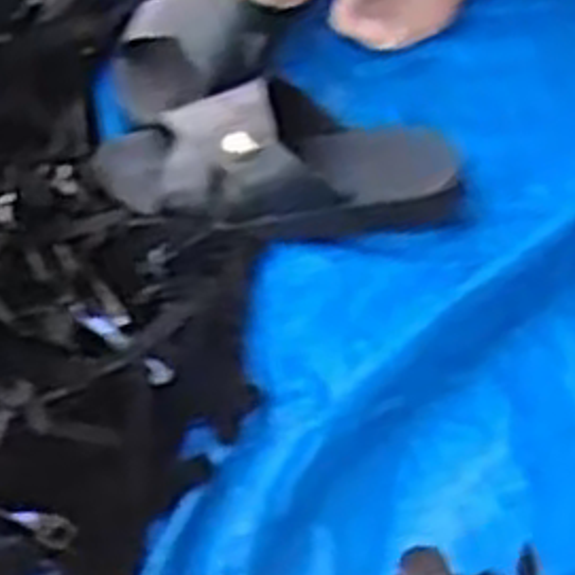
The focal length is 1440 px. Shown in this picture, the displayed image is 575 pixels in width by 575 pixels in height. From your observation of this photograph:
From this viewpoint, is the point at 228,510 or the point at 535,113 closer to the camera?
the point at 228,510

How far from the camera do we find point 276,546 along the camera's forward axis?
814 millimetres

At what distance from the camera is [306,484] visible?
812mm

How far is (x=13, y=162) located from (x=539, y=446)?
0.361 meters

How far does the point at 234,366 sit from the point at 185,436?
5.4cm

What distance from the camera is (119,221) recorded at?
34.95 inches

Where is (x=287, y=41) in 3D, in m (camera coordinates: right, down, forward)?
(0.000, -0.168, 1.010)

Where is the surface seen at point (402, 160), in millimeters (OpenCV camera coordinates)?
(70, -77, 890)

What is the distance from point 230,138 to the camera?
2.909 feet

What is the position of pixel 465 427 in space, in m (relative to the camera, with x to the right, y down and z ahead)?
(0.105, 0.082, 0.847)

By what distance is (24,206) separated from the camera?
870 millimetres

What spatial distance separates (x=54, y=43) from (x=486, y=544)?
442 mm

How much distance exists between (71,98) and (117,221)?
11.7 centimetres

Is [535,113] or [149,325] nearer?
[149,325]

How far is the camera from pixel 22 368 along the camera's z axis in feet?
2.771

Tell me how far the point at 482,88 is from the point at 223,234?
0.222 metres

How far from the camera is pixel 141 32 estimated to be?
0.981 meters

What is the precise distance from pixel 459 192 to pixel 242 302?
15.7cm

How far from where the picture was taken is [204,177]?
2.923ft

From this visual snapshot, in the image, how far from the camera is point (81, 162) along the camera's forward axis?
926 mm
